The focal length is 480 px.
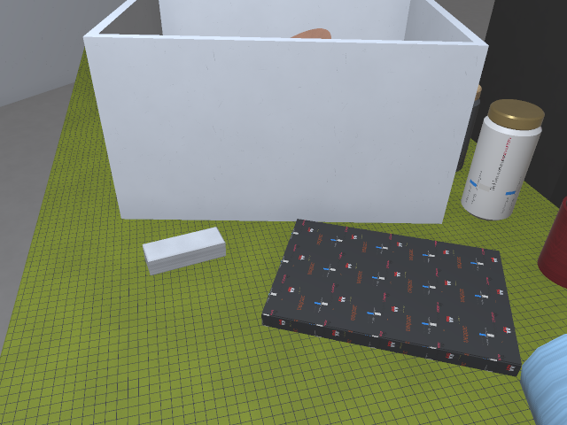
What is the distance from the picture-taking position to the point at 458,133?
1.748ft

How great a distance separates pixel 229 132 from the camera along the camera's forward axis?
0.531 m

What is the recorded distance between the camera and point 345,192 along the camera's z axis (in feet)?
1.893

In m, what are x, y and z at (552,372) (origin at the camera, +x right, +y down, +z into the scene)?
(0.120, 0.072, 0.215)

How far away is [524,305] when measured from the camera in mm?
491

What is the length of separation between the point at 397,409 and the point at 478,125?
5.815 feet

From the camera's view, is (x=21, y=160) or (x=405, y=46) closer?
(x=405, y=46)

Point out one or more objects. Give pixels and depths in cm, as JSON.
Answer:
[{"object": "jar", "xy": [501, 158], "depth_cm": 55.8}, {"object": "block", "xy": [183, 251], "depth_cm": 51.6}, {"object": "book", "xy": [396, 296], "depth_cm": 47.6}]

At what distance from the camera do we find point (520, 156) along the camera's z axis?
21.73 inches

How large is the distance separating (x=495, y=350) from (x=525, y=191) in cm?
32.6

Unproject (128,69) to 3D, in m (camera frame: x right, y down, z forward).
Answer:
(-0.157, -0.146, 0.490)

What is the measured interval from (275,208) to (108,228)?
202mm

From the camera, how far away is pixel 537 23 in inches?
62.21

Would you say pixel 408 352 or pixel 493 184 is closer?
pixel 408 352

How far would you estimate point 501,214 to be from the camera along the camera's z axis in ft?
1.968

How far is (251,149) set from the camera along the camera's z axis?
1.781 feet

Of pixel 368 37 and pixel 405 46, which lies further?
pixel 368 37

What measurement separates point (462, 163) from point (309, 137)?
0.283 meters
